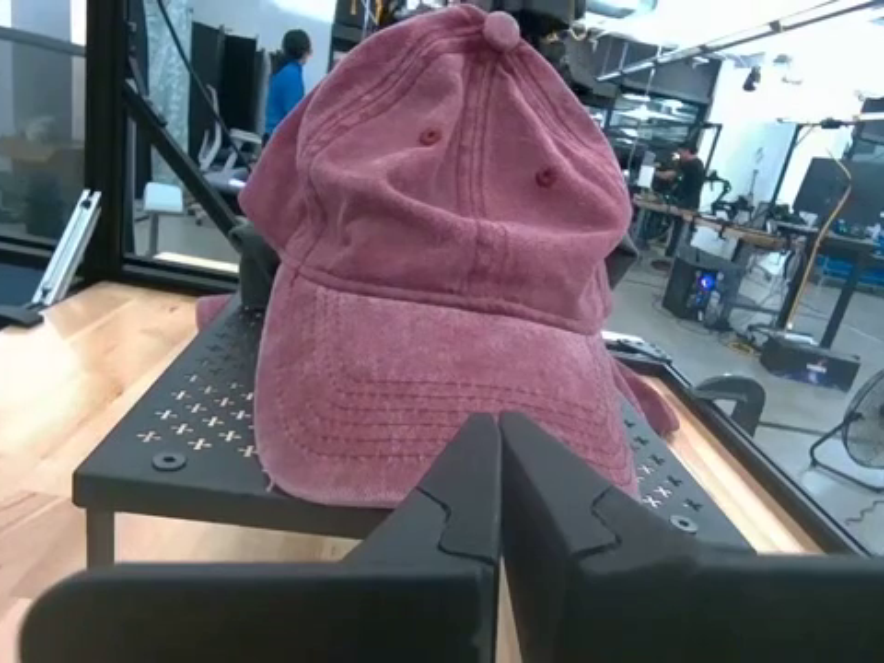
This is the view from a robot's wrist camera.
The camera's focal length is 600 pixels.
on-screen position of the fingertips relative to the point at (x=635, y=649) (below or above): above
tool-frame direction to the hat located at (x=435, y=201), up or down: up
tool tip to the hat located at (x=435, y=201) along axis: 132 mm
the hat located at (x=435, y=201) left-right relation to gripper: left
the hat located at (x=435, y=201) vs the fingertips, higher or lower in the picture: higher
